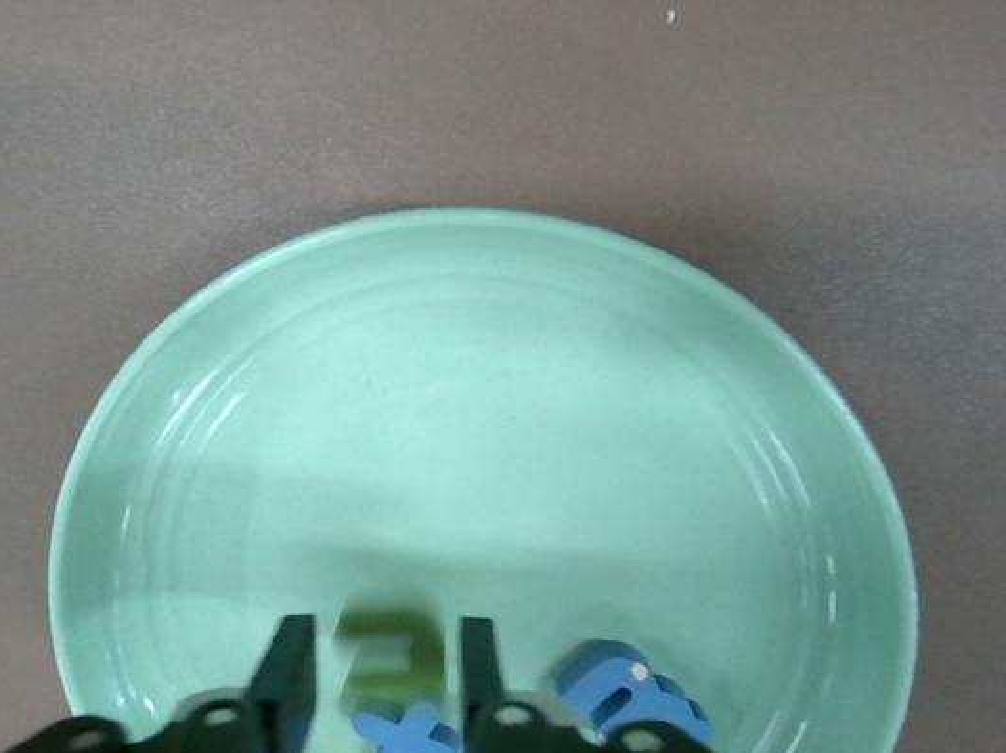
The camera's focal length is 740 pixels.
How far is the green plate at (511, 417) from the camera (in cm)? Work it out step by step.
True size ≈ 18.7 cm
Edges: (51, 548), (898, 512)
Apparent size = √((898 − 51)² + (548 − 512)²) = 848 px
Distance from the camera = focal length × true size / apparent size = 740 × 18.7 / 848 = 16.3 cm
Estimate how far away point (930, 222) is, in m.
0.167
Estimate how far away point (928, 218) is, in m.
0.166
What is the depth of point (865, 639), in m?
0.166
